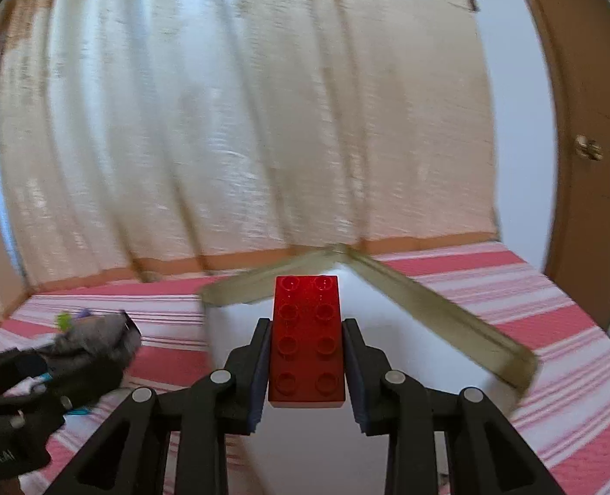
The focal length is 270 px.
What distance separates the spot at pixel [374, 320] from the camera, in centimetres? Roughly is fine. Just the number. 26
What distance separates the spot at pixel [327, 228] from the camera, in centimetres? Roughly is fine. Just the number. 40
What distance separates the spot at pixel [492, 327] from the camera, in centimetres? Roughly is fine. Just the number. 17
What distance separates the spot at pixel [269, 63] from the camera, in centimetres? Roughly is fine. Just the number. 32
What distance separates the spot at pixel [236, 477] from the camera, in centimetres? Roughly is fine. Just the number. 13
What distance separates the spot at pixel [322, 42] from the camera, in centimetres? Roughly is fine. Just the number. 28
